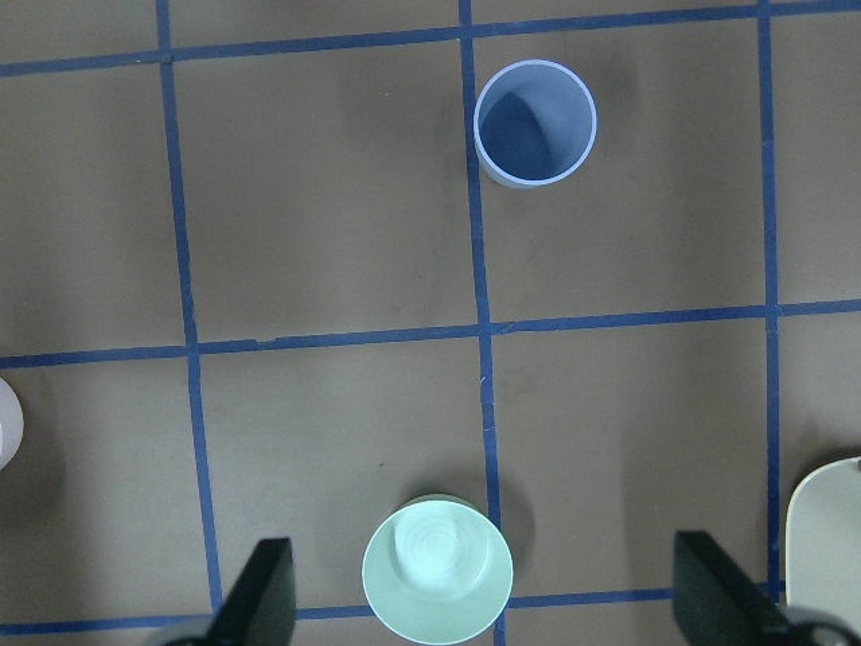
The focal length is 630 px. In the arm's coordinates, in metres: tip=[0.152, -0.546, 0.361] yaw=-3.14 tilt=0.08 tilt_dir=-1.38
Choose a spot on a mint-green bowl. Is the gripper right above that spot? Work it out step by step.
Mint-green bowl: at (439, 572)
Going straight down, the gripper lands at: (456, 378)
Error right in the picture ~ -0.018 m
Error up in the picture ~ -0.169 m
Picture right, in the arm's axes = (cos(yaw), sin(yaw)) = (cos(-3.14), sin(-3.14)) = (-1.000, -0.002)
Picture up, in the arm's axes = (-sin(yaw), cos(yaw)) = (0.002, -1.000)
Move = error right * picture right + error up * picture up = -0.018 * (-1.000, -0.002) + (-0.169) * (0.002, -1.000) = (0.018, 0.169) m
New position = tip + move = (0.152, -0.546) + (0.018, 0.169) = (0.170, -0.377) m
Length of the move = sqrt(0.018**2 + 0.169**2) = 0.170 m
Lined up (within 0.02 m)? 0.170 >= 0.02, so no
